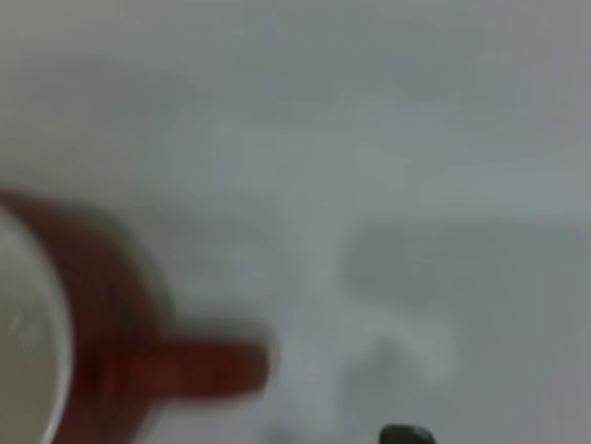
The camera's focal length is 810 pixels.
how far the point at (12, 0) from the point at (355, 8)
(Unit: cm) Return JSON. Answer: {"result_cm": 11.5}
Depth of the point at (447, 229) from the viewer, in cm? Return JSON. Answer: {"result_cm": 26.3}
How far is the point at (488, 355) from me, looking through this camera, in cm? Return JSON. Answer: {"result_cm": 25.7}
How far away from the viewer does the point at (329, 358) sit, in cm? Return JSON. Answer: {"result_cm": 25.8}
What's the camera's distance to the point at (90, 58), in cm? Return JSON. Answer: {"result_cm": 27.4}
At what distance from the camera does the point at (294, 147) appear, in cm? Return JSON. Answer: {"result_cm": 26.8}
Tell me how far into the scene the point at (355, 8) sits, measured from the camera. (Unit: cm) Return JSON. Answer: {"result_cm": 27.5}
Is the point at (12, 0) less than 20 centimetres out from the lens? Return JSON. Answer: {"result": false}
